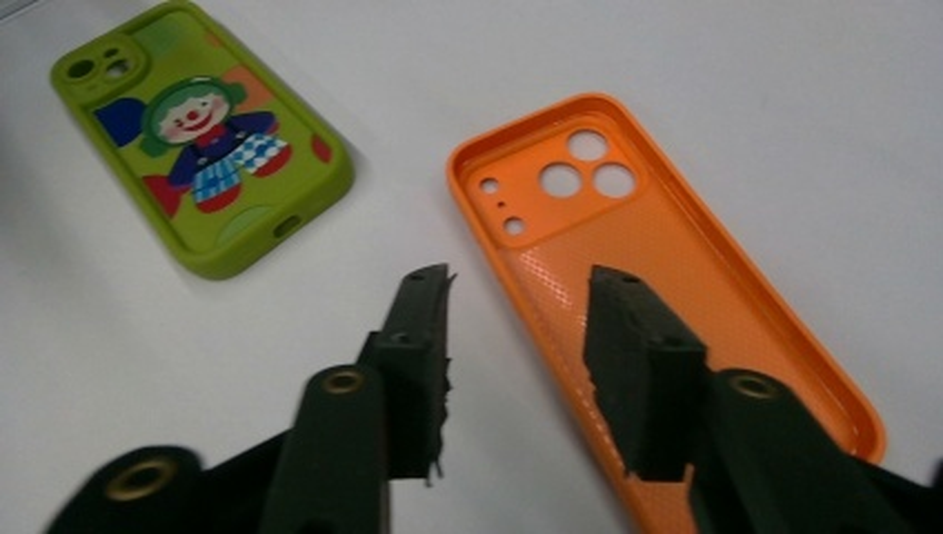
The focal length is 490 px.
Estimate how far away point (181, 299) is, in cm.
17.9
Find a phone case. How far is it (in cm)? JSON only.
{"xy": [230, 163], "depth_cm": 19.1}
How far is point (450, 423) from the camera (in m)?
0.150
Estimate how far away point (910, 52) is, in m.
0.197
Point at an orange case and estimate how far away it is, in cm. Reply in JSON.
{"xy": [574, 196], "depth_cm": 18.2}
